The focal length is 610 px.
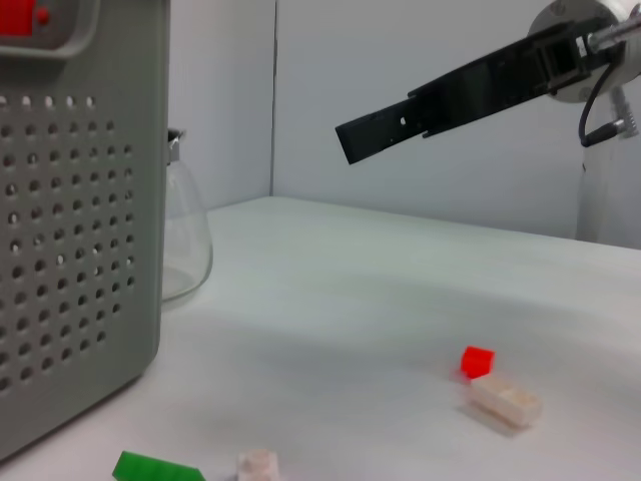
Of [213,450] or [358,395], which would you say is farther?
[358,395]

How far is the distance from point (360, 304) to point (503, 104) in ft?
0.630

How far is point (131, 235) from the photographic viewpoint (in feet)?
0.924

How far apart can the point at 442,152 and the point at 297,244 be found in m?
0.250

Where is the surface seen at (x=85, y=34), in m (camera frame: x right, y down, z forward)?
(-0.085, -0.078, 0.229)

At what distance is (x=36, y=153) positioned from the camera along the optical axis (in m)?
0.226

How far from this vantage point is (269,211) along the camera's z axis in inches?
29.04

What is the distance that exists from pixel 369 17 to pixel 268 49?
13.5cm

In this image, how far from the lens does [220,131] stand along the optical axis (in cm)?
73.0

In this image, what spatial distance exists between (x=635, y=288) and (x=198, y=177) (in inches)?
18.11

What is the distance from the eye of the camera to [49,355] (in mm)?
246

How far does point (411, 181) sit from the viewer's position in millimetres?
766

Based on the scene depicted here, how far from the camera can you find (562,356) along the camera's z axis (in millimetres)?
373

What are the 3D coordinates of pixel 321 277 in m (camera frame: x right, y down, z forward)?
(0.006, 0.027, 0.499)

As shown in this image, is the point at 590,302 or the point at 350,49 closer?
the point at 590,302

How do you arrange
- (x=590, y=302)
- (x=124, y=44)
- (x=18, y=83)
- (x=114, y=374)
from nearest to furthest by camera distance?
(x=18, y=83), (x=124, y=44), (x=114, y=374), (x=590, y=302)

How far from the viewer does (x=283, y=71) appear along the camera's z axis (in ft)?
2.637

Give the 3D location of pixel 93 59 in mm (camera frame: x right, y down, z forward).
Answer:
(-86, -72, 241)

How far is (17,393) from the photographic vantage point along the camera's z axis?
235 millimetres

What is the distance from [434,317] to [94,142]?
262 millimetres

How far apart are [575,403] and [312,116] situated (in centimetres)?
55.9

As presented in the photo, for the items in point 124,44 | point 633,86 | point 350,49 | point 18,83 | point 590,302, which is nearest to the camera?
point 18,83

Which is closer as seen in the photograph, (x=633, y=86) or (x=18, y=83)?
(x=18, y=83)
